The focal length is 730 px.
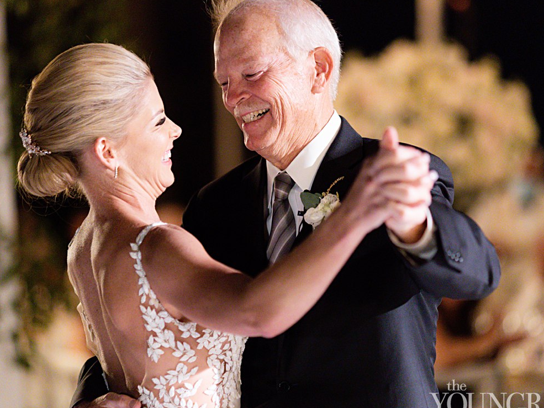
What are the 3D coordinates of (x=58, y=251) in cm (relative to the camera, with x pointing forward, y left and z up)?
(487, 142, -32)

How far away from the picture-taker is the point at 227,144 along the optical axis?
6.04 metres

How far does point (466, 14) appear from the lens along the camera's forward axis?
17.5 ft

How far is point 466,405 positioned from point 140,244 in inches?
147

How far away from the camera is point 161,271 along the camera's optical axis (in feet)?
5.95

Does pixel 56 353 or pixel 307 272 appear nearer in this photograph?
pixel 307 272

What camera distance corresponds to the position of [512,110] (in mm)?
4949

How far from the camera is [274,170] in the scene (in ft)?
7.91

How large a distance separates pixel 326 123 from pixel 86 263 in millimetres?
875

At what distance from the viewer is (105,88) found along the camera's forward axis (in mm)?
2005

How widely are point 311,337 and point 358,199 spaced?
2.29 feet

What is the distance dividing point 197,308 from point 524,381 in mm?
3624

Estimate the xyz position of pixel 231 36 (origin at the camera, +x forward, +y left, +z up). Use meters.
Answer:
(2.31, 0.13, 0.53)

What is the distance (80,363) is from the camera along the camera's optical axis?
5.03m

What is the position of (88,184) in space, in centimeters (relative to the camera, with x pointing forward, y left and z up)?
(210, 53, 6)

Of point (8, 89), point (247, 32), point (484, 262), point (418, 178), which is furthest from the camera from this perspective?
point (8, 89)

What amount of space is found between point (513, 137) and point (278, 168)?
299cm

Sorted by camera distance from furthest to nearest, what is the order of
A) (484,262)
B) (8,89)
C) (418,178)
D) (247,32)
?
1. (8,89)
2. (247,32)
3. (484,262)
4. (418,178)

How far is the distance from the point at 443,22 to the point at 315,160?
352cm

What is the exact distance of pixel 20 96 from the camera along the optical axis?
14.8ft

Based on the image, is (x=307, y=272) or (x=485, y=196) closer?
(x=307, y=272)

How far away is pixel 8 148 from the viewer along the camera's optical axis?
4438 millimetres

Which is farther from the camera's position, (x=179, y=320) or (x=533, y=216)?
(x=533, y=216)
